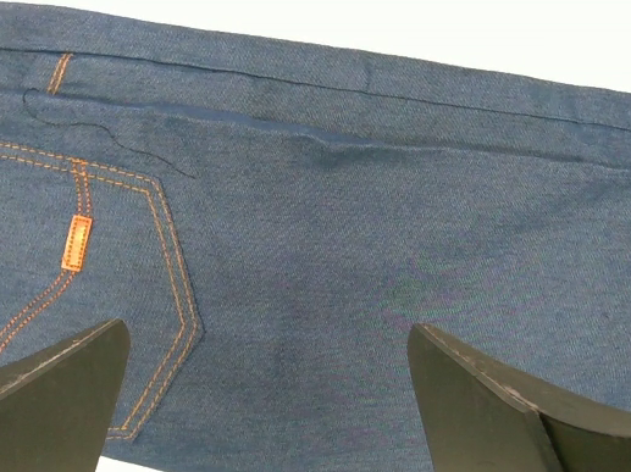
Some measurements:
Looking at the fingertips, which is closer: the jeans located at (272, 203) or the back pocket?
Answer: The jeans.
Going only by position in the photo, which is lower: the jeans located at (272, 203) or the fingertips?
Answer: The fingertips.
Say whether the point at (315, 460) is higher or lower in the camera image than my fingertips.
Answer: Lower.
